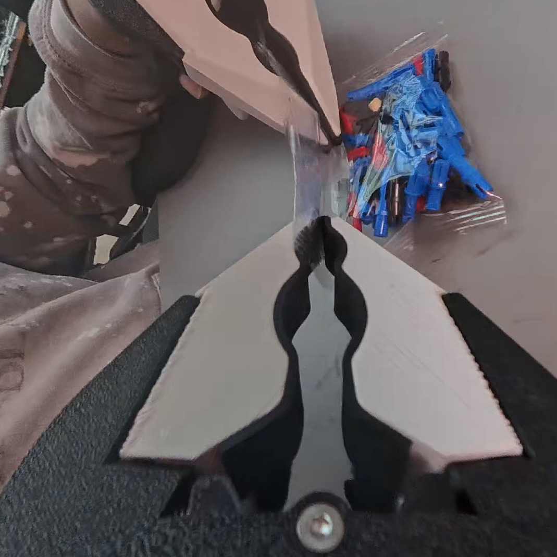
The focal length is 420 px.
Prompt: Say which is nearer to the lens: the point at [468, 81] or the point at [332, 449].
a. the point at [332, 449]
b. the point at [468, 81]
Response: b. the point at [468, 81]

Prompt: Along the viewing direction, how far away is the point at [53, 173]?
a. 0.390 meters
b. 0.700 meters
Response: a. 0.390 meters

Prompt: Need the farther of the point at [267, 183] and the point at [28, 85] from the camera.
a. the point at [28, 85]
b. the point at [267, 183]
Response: a. the point at [28, 85]

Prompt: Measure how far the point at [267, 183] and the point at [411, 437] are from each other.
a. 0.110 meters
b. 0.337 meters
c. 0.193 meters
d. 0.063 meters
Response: c. 0.193 meters

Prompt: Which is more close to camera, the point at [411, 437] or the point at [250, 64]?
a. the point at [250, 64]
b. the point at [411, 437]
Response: b. the point at [411, 437]

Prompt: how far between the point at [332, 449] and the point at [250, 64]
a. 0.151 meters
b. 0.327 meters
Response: a. 0.151 meters

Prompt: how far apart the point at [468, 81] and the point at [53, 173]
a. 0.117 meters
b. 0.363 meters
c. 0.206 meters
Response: b. 0.363 meters

